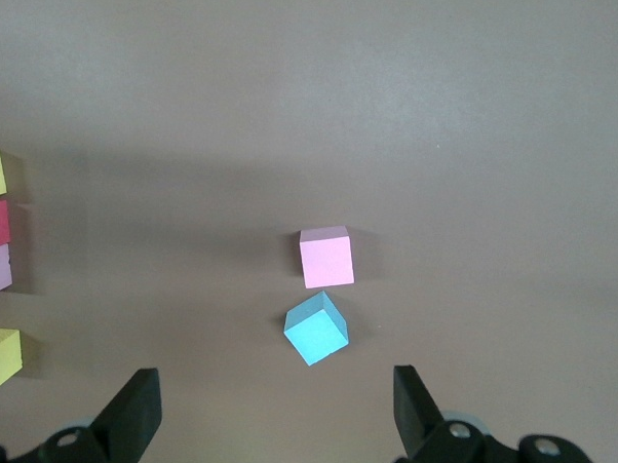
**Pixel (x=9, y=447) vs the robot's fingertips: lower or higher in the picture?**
lower

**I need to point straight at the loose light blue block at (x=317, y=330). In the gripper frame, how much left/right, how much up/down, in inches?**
1.2 in to the right; 4.4 in down

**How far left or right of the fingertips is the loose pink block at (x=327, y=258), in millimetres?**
42 mm to the right

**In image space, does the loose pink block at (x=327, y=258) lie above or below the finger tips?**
above

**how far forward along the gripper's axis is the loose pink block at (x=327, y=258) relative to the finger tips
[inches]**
12.3 in

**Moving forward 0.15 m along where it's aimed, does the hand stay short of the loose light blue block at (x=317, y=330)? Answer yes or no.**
yes

